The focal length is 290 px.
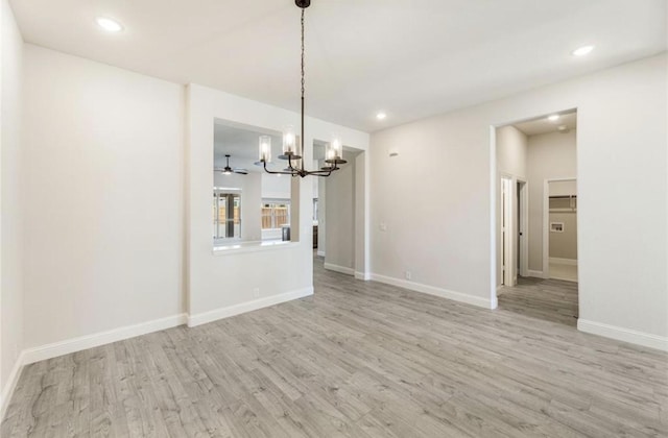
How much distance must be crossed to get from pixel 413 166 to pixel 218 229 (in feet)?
24.5

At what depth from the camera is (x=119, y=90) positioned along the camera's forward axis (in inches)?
126

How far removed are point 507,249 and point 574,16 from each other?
412 centimetres

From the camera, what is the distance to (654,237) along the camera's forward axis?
3.00m

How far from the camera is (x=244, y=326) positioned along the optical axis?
358 cm

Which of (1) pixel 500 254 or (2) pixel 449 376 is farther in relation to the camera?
(1) pixel 500 254

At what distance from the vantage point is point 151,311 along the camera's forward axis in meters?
3.43

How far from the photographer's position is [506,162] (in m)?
5.37

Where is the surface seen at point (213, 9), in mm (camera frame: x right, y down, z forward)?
(-955, -1657, 2297)

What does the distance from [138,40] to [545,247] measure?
7563 millimetres

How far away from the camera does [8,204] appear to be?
229 centimetres

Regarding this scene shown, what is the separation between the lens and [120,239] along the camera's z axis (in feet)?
10.5

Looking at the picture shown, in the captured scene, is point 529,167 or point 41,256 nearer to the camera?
point 41,256

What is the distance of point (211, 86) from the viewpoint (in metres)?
3.66

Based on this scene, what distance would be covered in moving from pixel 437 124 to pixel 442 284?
2657 mm

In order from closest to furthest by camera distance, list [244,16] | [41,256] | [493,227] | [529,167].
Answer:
[244,16] → [41,256] → [493,227] → [529,167]

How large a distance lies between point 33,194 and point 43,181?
0.14 meters

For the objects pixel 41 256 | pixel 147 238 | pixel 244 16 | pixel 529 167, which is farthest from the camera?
pixel 529 167

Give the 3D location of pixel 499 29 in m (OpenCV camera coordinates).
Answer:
(1.45, -1.66, 2.54)

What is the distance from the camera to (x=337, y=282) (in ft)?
19.1

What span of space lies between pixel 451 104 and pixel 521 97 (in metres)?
0.89

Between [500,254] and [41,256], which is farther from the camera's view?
[500,254]

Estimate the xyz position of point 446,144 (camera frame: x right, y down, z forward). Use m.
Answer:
(1.83, -1.22, 4.73)
